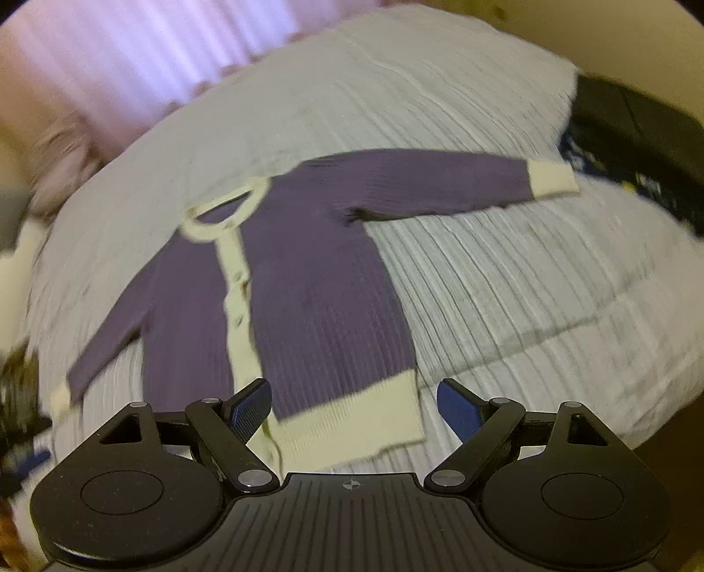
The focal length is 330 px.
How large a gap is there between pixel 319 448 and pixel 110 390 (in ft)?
1.459

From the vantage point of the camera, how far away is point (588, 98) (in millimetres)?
335

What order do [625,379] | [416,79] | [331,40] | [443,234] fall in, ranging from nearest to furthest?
[625,379] < [443,234] < [416,79] < [331,40]

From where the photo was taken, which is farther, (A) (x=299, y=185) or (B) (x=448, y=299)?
(A) (x=299, y=185)

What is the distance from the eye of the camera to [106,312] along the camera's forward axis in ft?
1.909

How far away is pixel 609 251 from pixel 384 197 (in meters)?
0.343

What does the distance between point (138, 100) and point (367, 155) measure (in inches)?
54.65

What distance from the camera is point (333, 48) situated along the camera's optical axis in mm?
790

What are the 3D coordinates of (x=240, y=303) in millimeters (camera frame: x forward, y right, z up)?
(471, -172, 7)

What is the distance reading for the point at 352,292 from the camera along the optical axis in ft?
1.397

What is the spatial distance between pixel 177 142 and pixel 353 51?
59.8cm

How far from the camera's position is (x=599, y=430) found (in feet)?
0.214

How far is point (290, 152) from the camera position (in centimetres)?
60.4

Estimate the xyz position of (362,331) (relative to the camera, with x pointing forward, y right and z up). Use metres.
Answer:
(0.399, 0.008, -0.028)

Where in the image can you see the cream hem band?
(352,427)

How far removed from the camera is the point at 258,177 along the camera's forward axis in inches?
23.41

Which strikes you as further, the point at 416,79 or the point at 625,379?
the point at 416,79

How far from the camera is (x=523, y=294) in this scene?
14.35 inches
